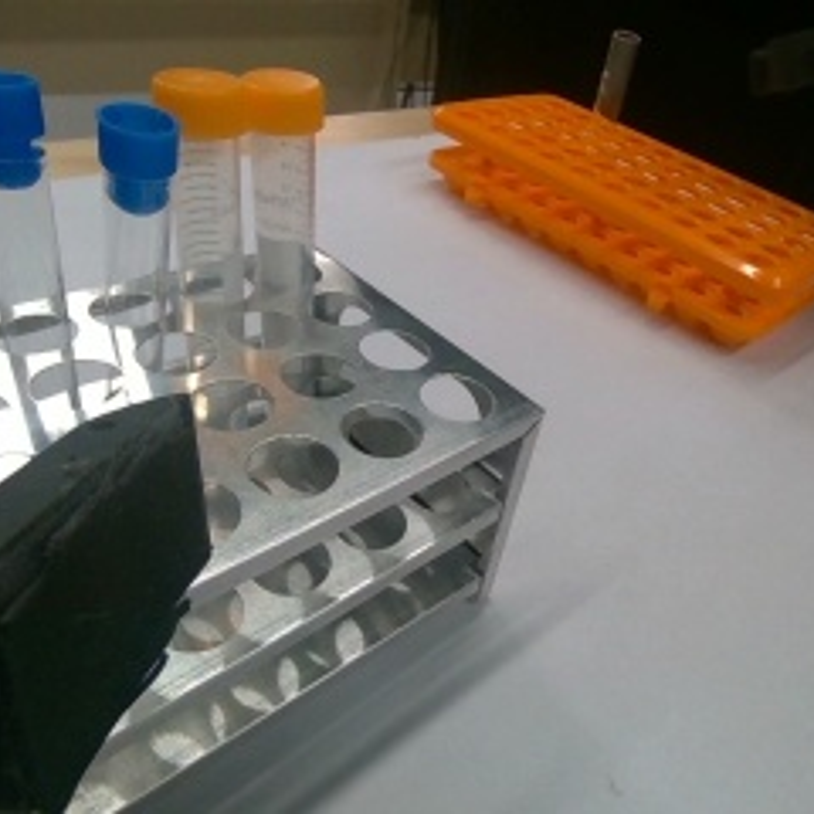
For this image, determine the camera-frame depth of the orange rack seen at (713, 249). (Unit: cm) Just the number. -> 36.3
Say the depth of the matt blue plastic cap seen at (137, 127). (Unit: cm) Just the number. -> 15.3
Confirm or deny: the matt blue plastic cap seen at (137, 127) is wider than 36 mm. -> Nope.
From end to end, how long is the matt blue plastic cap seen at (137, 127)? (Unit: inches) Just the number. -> 0.9
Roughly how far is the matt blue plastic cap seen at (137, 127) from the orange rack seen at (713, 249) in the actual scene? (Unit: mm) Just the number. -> 280
